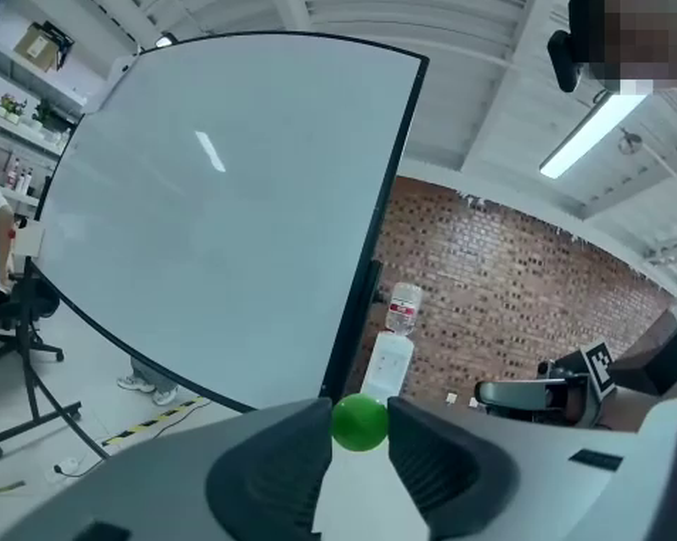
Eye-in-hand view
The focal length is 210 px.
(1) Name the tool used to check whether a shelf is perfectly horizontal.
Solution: A spirit level
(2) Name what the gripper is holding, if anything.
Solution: A round green object
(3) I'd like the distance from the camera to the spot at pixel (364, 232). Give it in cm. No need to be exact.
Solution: about 35cm
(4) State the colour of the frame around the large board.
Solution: The frame around the board is black.
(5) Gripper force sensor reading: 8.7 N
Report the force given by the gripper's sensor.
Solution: The gripper's force sensor reads 8.7 N.
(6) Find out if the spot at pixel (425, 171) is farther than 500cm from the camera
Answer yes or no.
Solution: no
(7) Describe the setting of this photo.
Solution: It is an indoor room with a large whiteboard, a brick wall and a white ceiling.
